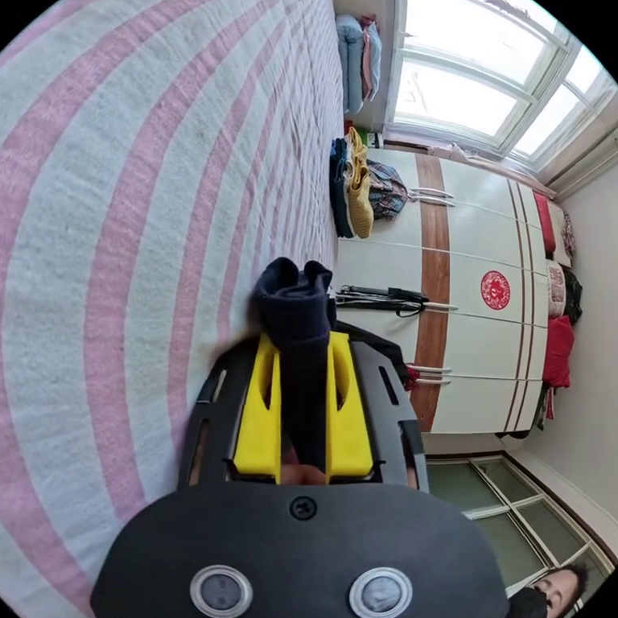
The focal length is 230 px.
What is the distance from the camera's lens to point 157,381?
70 mm

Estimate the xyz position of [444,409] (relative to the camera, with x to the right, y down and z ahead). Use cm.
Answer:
(119.4, 84.0, 163.7)

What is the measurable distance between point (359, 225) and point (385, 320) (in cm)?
103.3

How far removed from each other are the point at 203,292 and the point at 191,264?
0.053ft

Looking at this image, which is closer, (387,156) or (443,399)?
(443,399)

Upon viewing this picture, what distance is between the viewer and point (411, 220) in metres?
1.81

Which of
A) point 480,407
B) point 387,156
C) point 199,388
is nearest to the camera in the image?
point 199,388

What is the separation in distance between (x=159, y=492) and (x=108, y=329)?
7.0cm

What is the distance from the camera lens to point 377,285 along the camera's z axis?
1800mm

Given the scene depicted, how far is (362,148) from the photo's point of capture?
0.78 meters

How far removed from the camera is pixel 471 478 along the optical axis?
177.9 centimetres

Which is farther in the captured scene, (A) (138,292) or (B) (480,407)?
(B) (480,407)

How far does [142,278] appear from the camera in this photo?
0.210 feet

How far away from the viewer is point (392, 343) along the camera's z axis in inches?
64.61

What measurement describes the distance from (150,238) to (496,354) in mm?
2369

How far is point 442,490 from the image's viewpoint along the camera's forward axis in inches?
66.72

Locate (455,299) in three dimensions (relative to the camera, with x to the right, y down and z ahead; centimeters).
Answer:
(124.0, -10.3, 170.6)

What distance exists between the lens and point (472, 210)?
5.728 ft

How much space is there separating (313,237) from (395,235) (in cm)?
163.2

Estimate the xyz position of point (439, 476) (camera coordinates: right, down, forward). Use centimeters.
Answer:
(159.0, 191.0, 193.4)

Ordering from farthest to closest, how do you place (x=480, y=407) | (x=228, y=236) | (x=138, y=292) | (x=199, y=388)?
(x=480, y=407) > (x=228, y=236) > (x=199, y=388) > (x=138, y=292)

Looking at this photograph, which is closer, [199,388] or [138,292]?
[138,292]

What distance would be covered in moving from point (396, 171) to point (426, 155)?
0.53m
